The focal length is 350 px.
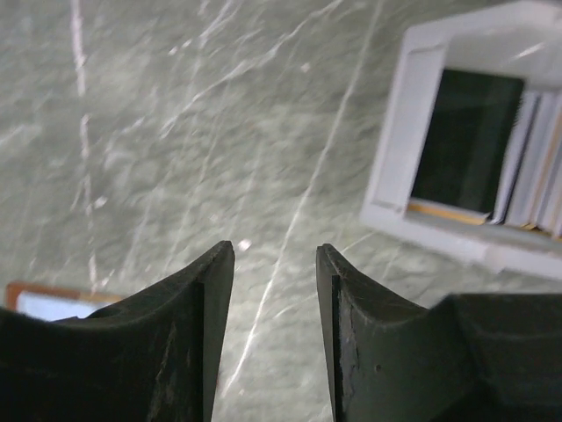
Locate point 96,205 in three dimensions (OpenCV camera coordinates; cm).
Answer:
(-14.2, -0.2, 25.5)

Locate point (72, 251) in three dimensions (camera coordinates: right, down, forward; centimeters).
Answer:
(-16.3, 3.2, 25.9)

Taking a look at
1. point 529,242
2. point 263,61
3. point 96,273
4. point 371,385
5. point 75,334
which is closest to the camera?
point 75,334

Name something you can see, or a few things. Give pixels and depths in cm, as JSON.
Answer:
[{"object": "white tray", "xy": [391, 176], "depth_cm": 20.4}]

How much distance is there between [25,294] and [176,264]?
0.121 m

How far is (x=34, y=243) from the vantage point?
261mm

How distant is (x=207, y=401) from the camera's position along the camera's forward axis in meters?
0.113

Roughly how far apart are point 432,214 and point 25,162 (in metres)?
0.294

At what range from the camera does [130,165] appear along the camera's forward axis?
0.820ft

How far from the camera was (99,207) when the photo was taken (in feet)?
0.835

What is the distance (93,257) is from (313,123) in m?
0.191

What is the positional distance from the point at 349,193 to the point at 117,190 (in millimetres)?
169

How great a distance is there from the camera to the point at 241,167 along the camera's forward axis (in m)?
0.245

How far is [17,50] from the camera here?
0.247 m

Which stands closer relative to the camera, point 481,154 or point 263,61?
point 481,154

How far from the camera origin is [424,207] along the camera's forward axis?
226mm

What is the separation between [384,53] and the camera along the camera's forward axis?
9.11 inches

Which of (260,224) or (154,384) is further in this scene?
(260,224)
